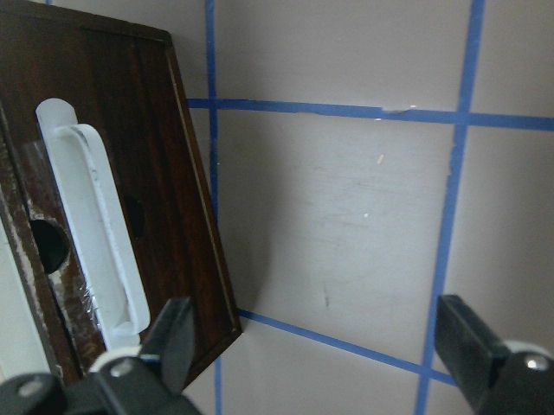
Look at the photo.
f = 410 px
Depth to the spot at pixel 482,90, please. In centimetres, please. A rough figure will do. Number only.
30
How far back from the lens is the spot at pixel 293,221? In centimetres, please. A rough figure will do. Number only.
40
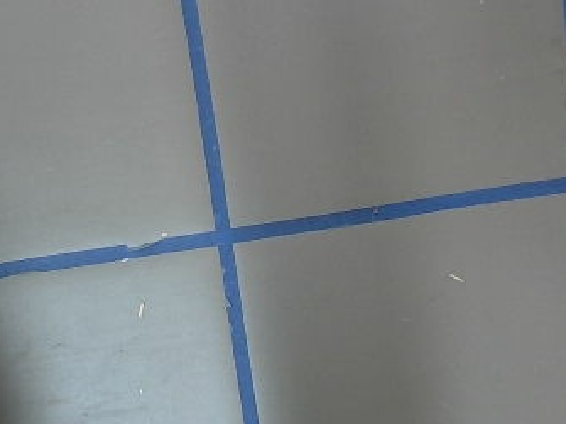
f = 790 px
Depth to the spot at pixel 36,92, please. In centimetres, please. A rough figure will do. Number only.
50
How far back from the lens is the spot at pixel 353,303? In centimetres, please. A rough figure will do. Number only.
51
